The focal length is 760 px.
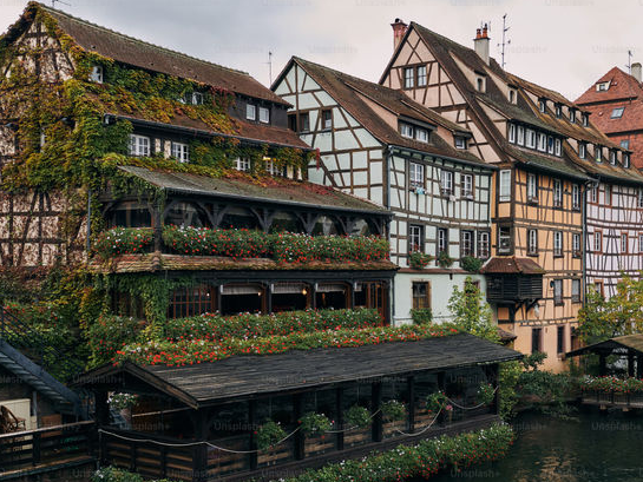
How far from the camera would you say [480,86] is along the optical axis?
36.6m

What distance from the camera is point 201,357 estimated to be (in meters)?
18.5

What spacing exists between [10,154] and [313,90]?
11.9m

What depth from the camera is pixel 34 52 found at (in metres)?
25.0

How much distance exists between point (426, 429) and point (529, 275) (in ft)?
40.4

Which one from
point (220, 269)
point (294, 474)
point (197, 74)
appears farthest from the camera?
point (197, 74)

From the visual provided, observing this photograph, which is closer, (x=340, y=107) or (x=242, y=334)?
(x=242, y=334)

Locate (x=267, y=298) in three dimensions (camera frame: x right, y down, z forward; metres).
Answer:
(-1.66, 1.79, 23.65)

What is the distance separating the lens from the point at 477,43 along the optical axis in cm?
3979

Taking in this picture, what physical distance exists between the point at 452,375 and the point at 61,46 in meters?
16.8

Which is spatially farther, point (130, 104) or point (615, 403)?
point (615, 403)

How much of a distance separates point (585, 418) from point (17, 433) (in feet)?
68.5

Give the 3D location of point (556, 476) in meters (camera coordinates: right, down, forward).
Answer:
(6.88, 6.93, 21.74)

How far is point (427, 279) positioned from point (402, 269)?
5.33ft

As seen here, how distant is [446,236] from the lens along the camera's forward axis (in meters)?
31.3

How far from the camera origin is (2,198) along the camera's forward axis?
83.6 ft

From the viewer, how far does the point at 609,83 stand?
156ft

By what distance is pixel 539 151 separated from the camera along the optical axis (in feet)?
117

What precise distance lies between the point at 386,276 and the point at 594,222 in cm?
1540

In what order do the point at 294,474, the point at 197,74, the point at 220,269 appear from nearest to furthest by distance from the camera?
the point at 294,474
the point at 220,269
the point at 197,74

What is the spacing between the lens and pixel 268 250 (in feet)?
77.4

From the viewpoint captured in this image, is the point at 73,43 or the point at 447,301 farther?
the point at 447,301

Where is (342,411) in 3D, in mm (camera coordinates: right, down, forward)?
(567, 4527, 20052)
